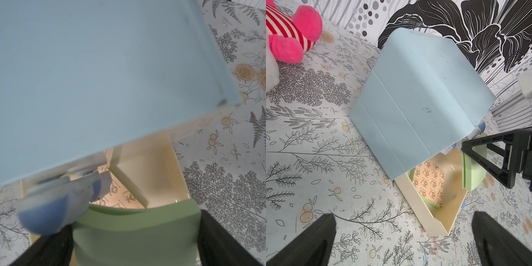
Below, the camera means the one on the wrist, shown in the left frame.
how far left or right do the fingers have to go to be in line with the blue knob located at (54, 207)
left 3.2 centimetres
